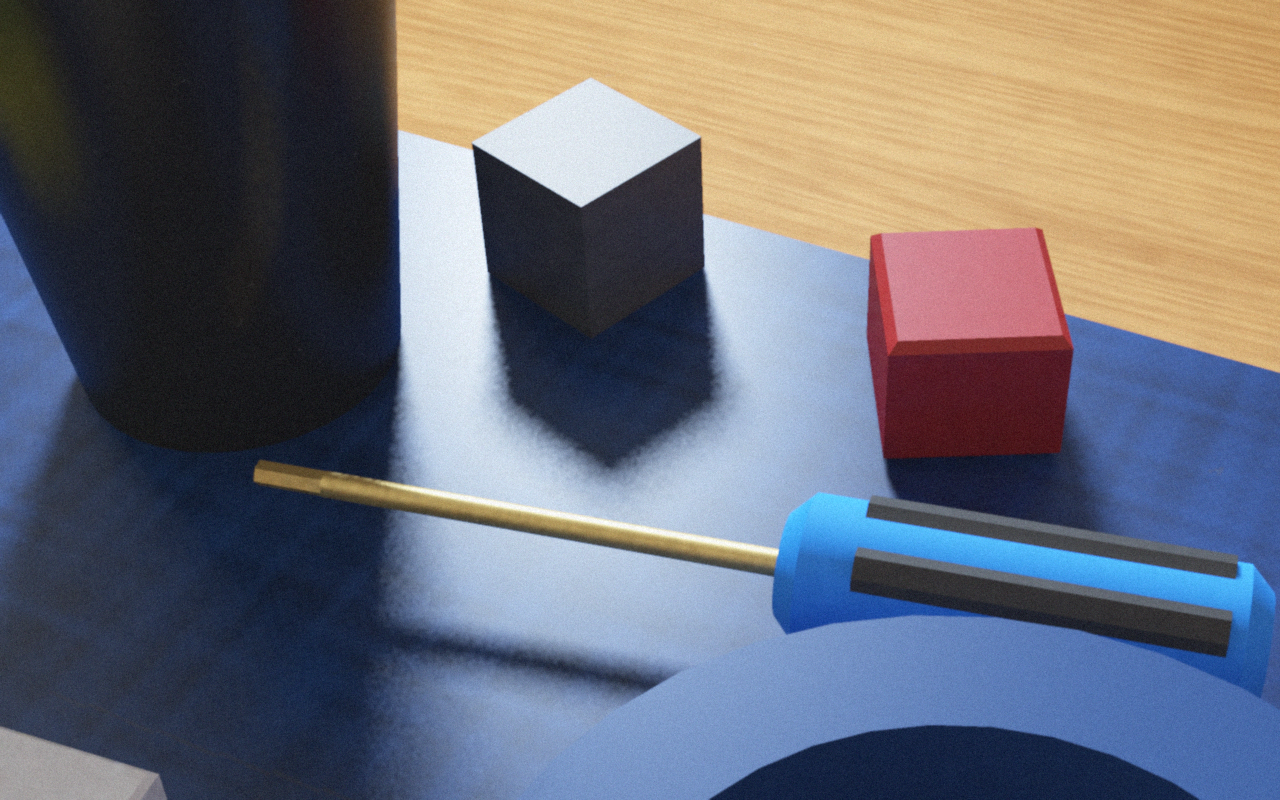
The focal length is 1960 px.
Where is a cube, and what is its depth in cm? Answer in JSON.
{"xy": [591, 205], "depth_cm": 29.0}
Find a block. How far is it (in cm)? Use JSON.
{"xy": [967, 343], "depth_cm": 26.7}
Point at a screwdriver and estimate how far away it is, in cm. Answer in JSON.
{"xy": [920, 568], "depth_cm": 23.7}
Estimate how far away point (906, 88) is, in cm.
153.2
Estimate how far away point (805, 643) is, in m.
0.224
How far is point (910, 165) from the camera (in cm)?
145.3
